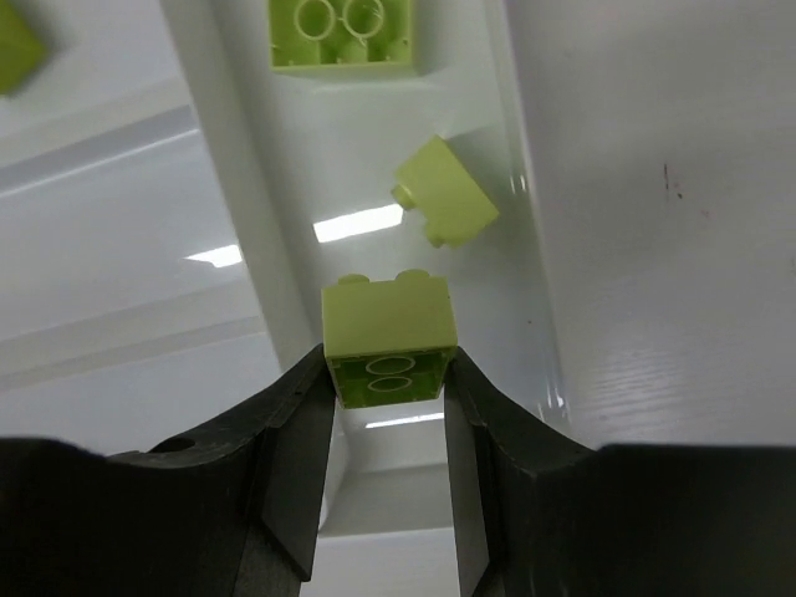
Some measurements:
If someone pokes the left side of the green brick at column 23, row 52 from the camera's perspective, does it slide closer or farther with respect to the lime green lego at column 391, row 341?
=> Closer
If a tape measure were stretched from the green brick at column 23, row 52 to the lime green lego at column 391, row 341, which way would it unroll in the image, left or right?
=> Right
